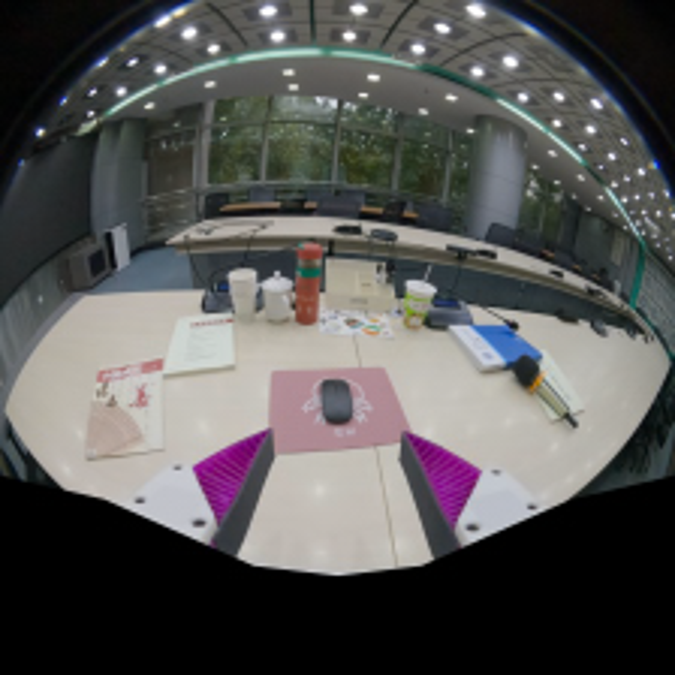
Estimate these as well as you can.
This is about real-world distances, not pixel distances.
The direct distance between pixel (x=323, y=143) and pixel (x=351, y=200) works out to 2.51 m.
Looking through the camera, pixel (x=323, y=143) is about 4.10 m away.
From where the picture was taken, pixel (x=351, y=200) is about 2.85 m away.
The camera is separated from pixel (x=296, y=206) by 2.70 m.
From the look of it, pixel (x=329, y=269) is 0.87 m from the camera.
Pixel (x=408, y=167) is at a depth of 4.55 m.
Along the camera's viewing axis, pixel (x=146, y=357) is 0.55 m out.
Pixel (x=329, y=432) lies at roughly 0.45 m from the camera.
